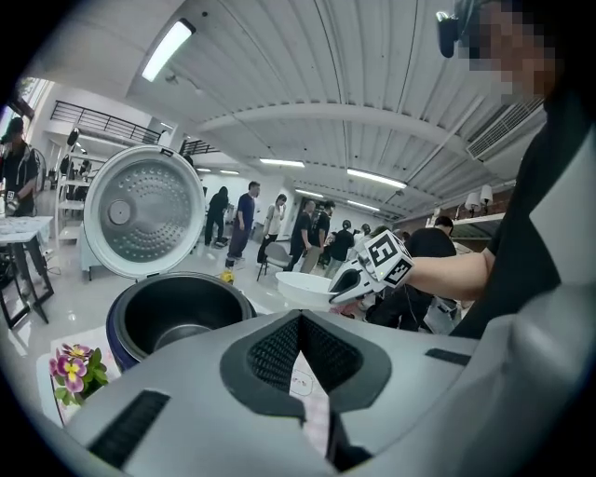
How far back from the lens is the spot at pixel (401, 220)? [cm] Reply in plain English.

The spot at pixel (401, 220) lies at roughly 431 centimetres from the camera.

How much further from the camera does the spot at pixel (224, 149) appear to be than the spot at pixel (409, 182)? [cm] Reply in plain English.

The depth of the spot at pixel (224, 149) minus the depth of the spot at pixel (409, 182) comes out to 62 centimetres.

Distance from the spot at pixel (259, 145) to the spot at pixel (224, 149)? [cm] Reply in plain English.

The direct distance between the spot at pixel (224, 149) and the spot at pixel (259, 145) works out to 103 centimetres.

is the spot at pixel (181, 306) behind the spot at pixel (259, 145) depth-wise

no

